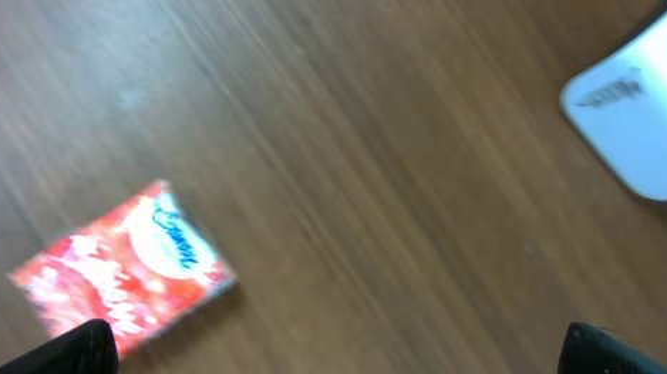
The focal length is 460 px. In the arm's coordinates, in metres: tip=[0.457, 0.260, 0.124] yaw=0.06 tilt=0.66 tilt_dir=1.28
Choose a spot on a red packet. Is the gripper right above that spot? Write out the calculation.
Red packet: at (130, 273)
Where the gripper would land: (269, 296)
Gap right in the image: about -0.057 m
Gap up in the image: about 0.011 m
Image right, in the arm's axes = (cos(yaw), sin(yaw)) = (cos(0.06), sin(0.06)) = (0.998, 0.060)
Image up, in the arm's axes = (-sin(yaw), cos(yaw)) = (-0.060, 0.998)
Move = gap right * image right + gap up * image up = -0.057 * (0.998, 0.060) + 0.011 * (-0.060, 0.998) = (-0.058, 0.008) m
Goal = tip + move = (0.457, 0.260) + (-0.058, 0.008) = (0.399, 0.268) m
Length of the move = sqrt((-0.058)^2 + 0.008^2) = 0.059 m
Lined up (within 0.02 m)? 0.059 >= 0.02, so no
